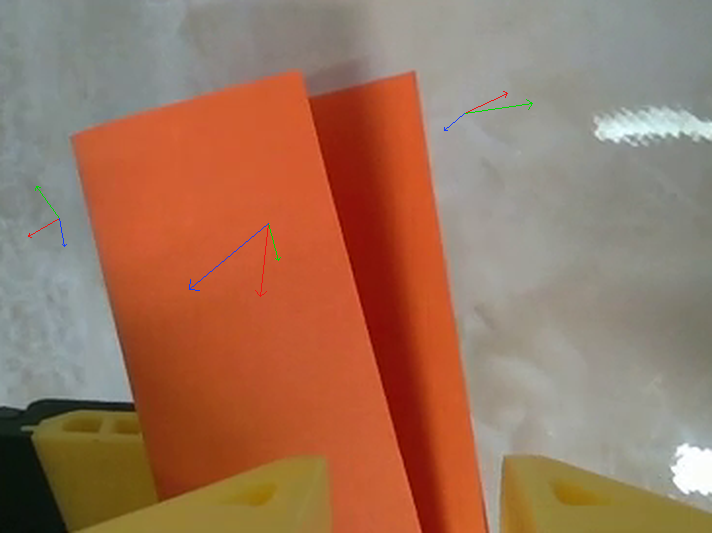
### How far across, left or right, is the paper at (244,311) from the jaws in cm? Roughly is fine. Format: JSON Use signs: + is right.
{"right_cm": -3}

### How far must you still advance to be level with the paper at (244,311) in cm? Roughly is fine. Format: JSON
{"value_cm": 6}

